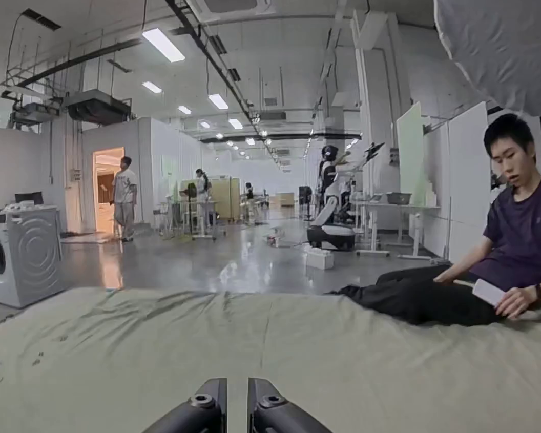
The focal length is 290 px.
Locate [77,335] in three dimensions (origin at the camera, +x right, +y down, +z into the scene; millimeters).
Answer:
(-462, 277, 554)

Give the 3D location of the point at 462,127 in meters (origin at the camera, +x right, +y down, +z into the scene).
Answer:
(2.335, -1.137, 3.010)

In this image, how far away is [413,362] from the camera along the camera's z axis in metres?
0.52

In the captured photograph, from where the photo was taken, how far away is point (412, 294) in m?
0.77

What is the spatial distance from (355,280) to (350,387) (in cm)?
228.3

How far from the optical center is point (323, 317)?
2.408ft

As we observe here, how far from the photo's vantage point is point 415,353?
54.7 cm

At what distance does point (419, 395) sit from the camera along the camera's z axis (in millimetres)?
410

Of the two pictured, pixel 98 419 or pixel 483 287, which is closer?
pixel 98 419

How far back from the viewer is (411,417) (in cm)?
35.5

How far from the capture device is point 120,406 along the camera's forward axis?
35.4 centimetres

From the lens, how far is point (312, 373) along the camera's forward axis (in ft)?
1.60

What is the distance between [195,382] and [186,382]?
0.02m

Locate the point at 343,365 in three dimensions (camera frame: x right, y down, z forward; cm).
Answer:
(15.1, 28.7, 51.4)

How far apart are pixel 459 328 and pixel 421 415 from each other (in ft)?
1.26

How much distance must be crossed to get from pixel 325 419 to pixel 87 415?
0.38 meters

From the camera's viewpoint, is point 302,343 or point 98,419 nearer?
point 98,419

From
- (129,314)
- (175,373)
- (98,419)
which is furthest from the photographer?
(129,314)

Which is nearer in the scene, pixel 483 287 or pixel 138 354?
pixel 138 354

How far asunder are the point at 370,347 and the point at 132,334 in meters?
0.55

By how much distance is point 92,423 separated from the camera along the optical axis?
1.005ft

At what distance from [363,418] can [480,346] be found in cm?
40.9

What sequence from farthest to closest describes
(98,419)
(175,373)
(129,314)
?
(129,314), (175,373), (98,419)
